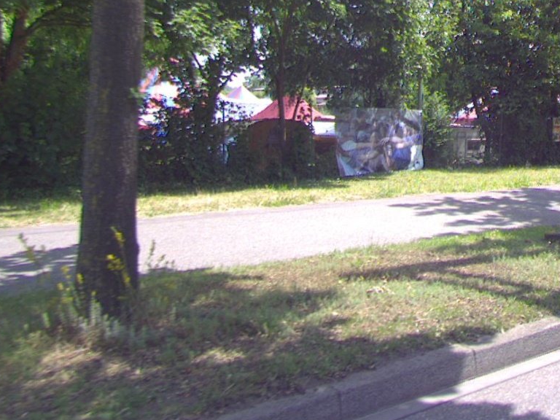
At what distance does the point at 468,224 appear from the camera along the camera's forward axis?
917cm

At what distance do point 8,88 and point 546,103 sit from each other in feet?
57.5

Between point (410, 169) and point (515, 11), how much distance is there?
9410mm

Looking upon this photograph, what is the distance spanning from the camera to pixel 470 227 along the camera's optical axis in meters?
8.93

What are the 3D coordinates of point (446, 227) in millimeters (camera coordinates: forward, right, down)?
(8888, 2062, 232)

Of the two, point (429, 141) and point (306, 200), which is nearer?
point (306, 200)

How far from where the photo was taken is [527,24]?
22.5 meters

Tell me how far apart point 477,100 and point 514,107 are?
6.03 feet

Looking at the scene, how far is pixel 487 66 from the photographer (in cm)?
2281

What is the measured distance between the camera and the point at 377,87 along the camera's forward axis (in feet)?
62.6

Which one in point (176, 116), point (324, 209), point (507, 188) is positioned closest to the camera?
point (324, 209)

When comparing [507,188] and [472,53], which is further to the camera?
[472,53]

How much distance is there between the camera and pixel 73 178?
13.9 meters

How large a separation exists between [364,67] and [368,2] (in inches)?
138

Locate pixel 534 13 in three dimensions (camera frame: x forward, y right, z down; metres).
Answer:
(23.62, 8.76, -6.51)

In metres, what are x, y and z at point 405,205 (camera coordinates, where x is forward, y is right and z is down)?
(10.58, 1.84, -0.04)

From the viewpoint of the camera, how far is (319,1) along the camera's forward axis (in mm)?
14729

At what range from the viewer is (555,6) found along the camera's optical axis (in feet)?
84.4

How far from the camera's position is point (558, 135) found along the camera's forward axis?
24717 mm

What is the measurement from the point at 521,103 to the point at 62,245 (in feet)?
61.2

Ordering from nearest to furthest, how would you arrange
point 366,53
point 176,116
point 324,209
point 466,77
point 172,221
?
point 172,221, point 324,209, point 176,116, point 366,53, point 466,77

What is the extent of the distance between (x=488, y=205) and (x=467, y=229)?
1901 millimetres

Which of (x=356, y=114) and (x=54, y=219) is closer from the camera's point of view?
(x=54, y=219)
